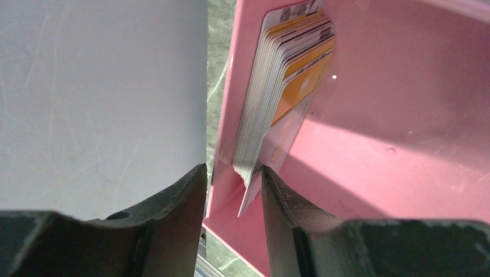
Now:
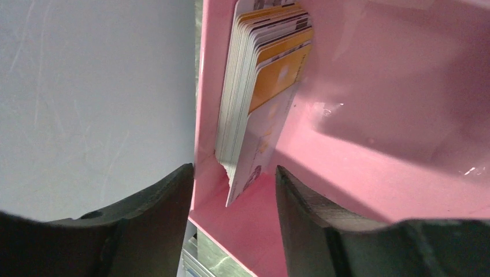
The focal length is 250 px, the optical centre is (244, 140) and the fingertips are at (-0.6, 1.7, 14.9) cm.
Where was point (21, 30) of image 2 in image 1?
[34, 45]
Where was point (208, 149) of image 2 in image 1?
[227, 160]
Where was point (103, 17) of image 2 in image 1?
[115, 27]
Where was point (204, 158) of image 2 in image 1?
[223, 168]
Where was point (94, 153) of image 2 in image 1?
[106, 162]
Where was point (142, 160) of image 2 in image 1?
[153, 166]
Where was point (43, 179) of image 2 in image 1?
[58, 191]
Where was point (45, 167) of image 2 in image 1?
[60, 179]
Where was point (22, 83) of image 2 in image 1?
[36, 98]
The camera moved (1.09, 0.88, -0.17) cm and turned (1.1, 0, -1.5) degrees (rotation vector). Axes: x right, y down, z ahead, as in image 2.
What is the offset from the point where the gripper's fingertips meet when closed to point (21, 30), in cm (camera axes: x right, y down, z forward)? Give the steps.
Match in image 1: (34, 45)
Lens distortion: small
Corrected for the turn = (34, 45) rotated by (-1.1, 0, 1.5) degrees = (38, 45)
Shift in x = 38 - 21 = 17 px
Pixels from centre = 38 - 244 = -206 px
Depth = (focal length * move right - pixels from centre * move ahead) / shift = (250 * 1.09 - (-206) * (-0.17)) / 17 = (272.5 - 35.02) / 17 = 237.48 / 17 = 14.0 cm
Right of the camera ~ -12.7 cm
Down from the camera ~ -6.2 cm
From the fingertips = (right, down, depth) - fingertips = (-12.7, -6.2, 14.0) - (-0.6, 1.7, 14.9) = (-12.1, -7.9, -0.9) cm
Would closing now pinch that exact spot? no
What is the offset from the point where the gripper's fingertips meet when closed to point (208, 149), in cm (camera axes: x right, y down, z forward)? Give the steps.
Match in image 1: (227, 160)
Lens distortion: small
Corrected for the turn = (227, 160) rotated by (-1.1, 0, 1.5) degrees = (226, 164)
Shift in x = 226 - 208 = 18 px
Pixels from centre = 226 - 244 = -18 px
Depth = (focal length * move right - pixels from centre * move ahead) / shift = (250 * 1.09 - (-18) * (-0.17)) / 18 = (272.5 - 3.06) / 18 = 269.44 / 18 = 15.0 cm
Right of the camera = (x - centre x) * depth / focal length = (208 - 244) * 15.0 / 250 = -2.2 cm
Down from the camera = (y - centre y) * depth / focal length = (149 - 140) * 15.0 / 250 = 0.5 cm
From the fingertips = (right, down, depth) - fingertips = (-2.2, 0.5, 15.0) - (-0.6, 1.7, 14.9) = (-1.6, -1.2, 0.1) cm
Would closing now pinch that exact spot? maybe
